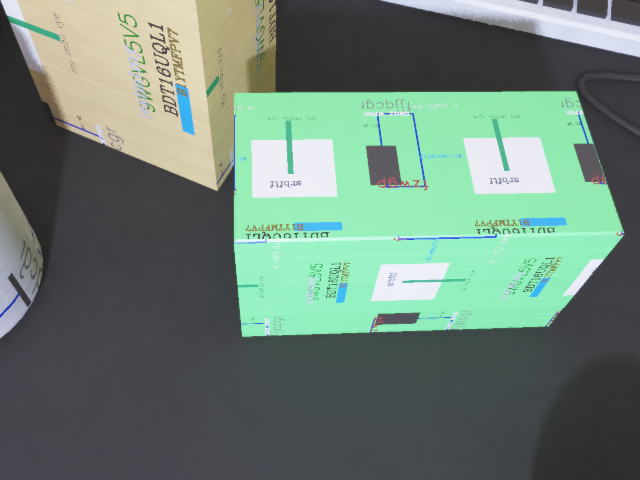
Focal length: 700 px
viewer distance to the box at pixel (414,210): 0.234 m.
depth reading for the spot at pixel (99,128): 0.326 m.
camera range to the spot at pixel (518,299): 0.275 m.
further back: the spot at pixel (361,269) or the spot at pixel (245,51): The spot at pixel (245,51).
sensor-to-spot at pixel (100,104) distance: 0.309 m.
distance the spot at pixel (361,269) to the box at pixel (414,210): 0.029 m.
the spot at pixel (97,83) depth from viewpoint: 0.296 m.
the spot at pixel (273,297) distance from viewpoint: 0.260 m.
